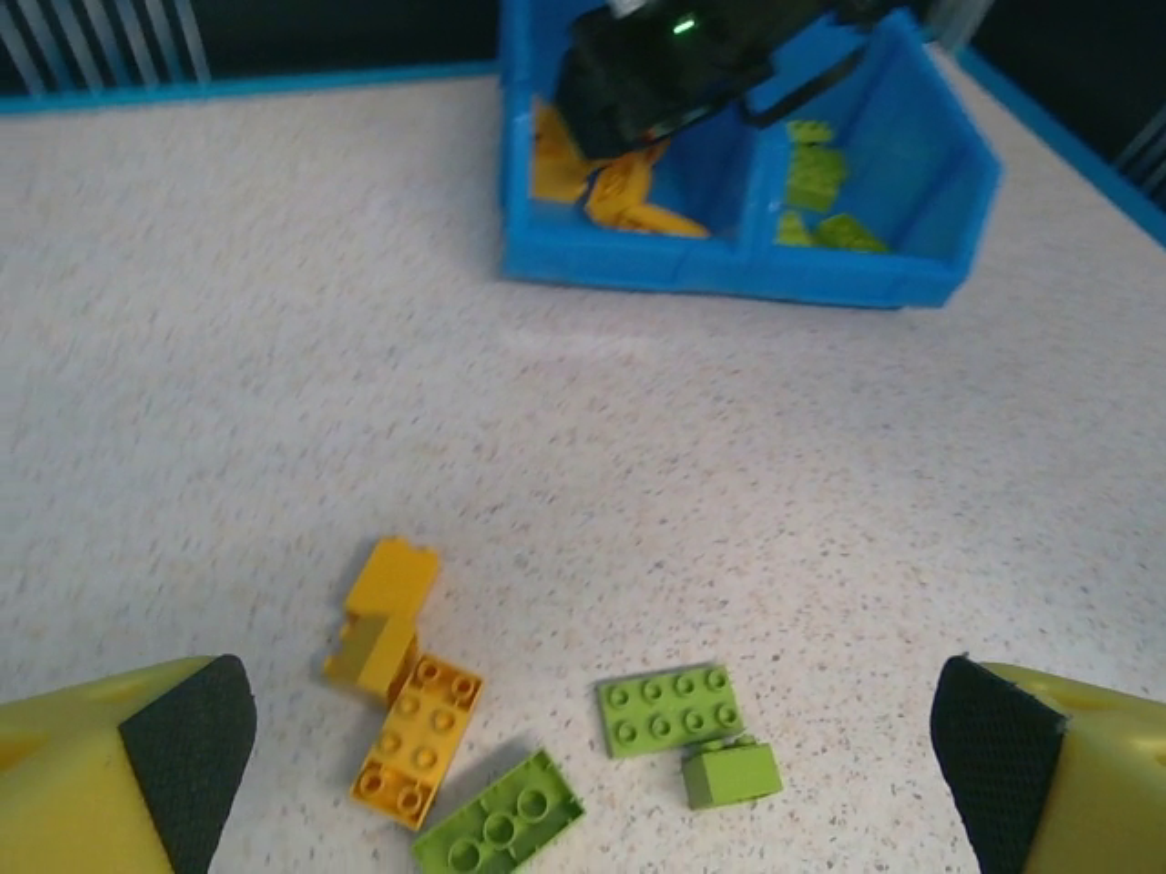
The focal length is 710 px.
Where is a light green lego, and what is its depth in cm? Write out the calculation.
Position in the image: (735, 772)
Edge pixels: (686, 781), (775, 762)
Span in pixels = sqrt((775 - 686)**2 + (781 - 762)**2) = 91 px
Real span ~ 4.0 cm
Depth = focal length * real span / span in pixels = 710 * 4.0 / 91 = 31.2 cm
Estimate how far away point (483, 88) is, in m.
0.589
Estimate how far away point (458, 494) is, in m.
0.378
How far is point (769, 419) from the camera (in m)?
0.441
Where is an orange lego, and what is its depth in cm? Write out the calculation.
Position in the image: (407, 763)
Edge pixels: (385, 725), (453, 756)
Span in pixels = sqrt((453 - 385)**2 + (756 - 725)**2) = 75 px
Real span ~ 3.1 cm
Depth = focal length * real span / span in pixels = 710 * 3.1 / 75 = 29.3 cm
